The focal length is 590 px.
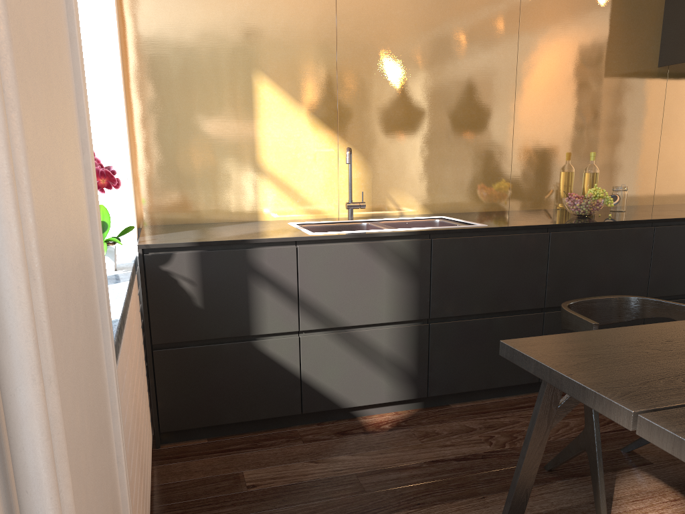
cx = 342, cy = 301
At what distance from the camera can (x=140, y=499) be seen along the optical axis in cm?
166

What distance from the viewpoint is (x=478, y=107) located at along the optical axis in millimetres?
3374

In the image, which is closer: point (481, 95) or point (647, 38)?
point (481, 95)

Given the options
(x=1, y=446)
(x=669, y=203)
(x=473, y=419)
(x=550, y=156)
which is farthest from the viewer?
(x=669, y=203)

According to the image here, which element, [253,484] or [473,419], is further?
[473,419]

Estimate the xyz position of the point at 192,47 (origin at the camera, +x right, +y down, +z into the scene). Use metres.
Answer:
(-0.73, -1.23, 2.88)

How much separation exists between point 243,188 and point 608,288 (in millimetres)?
1964

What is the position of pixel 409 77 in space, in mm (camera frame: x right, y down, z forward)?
(362, -1219, 3219)

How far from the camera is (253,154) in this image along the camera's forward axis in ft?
10.1

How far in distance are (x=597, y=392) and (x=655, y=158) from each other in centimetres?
303

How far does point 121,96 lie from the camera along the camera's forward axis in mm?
2413

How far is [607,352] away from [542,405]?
25cm

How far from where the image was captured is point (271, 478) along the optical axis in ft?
7.59

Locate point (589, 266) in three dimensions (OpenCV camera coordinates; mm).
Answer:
(1249, -179, 2989)

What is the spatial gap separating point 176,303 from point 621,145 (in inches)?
115

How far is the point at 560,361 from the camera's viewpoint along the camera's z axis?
62.3 inches

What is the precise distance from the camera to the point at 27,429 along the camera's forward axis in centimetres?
44

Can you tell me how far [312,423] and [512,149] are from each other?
6.55 ft

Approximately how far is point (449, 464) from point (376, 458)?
0.30 meters

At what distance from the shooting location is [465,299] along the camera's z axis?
283cm

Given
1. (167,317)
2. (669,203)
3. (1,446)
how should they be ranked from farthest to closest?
1. (669,203)
2. (167,317)
3. (1,446)

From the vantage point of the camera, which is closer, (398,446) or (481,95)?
(398,446)

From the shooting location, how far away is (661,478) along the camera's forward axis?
2.28m
